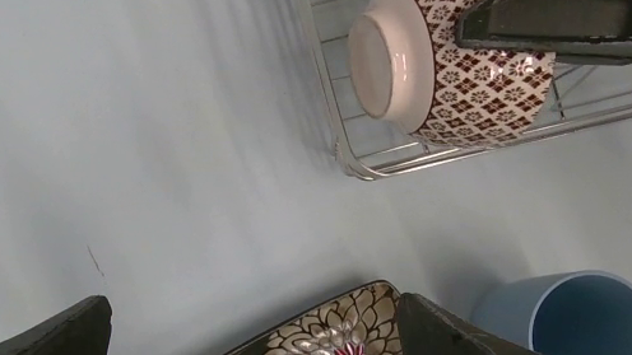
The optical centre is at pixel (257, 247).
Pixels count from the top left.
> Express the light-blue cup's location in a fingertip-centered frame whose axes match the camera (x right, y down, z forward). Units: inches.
(8.8, 1.2, 7.2)
